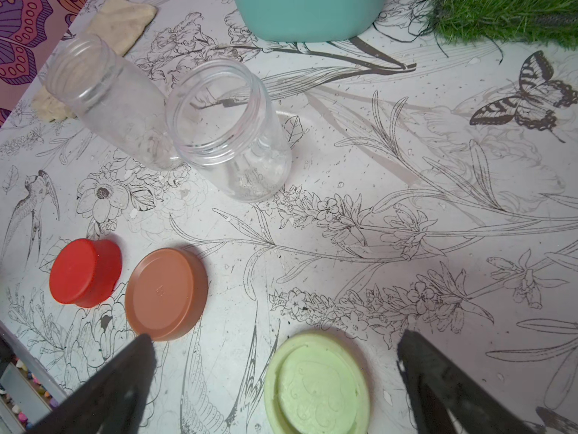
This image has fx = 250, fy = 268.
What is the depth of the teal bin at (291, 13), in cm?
29.0
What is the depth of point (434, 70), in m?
0.257
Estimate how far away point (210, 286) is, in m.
0.254
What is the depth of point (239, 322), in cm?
23.4
